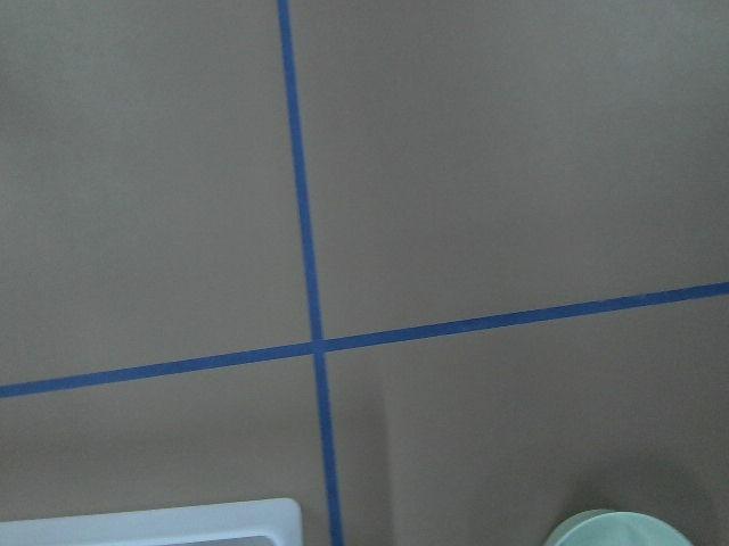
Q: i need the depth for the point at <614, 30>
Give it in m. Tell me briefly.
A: Looking through the camera, the point at <614, 30> is about 0.456 m away.
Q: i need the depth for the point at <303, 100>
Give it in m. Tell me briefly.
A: Looking through the camera, the point at <303, 100> is about 0.464 m away.
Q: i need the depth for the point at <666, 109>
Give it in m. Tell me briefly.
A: Looking through the camera, the point at <666, 109> is about 0.446 m away.
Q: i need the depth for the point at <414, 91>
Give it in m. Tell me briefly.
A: Looking through the camera, the point at <414, 91> is about 0.459 m away.
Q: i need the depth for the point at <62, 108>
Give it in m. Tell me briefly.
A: Looking through the camera, the point at <62, 108> is about 0.474 m away.
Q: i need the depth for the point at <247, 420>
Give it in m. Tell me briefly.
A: Looking through the camera, the point at <247, 420> is about 0.433 m away.
